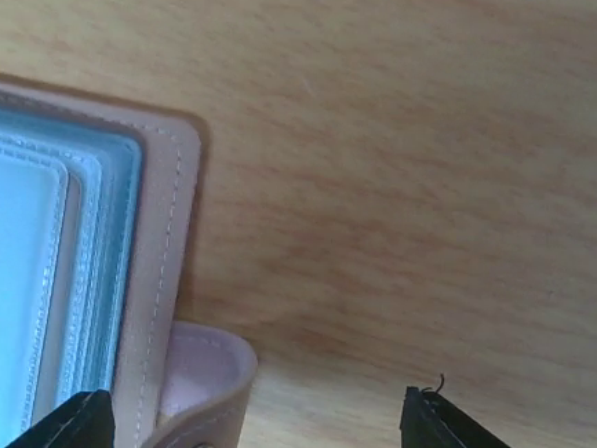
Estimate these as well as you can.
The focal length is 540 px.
Which one's nearer, point x=342, y=410 or point x=452, y=24?
Answer:
point x=452, y=24
More than 180 mm between the camera and point x=386, y=59? True or false?
Answer:
False.
Depth reading at point x=179, y=302, in mm?
Answer:
107
Quick one: depth of point x=109, y=159, in mm?
Answer:
93
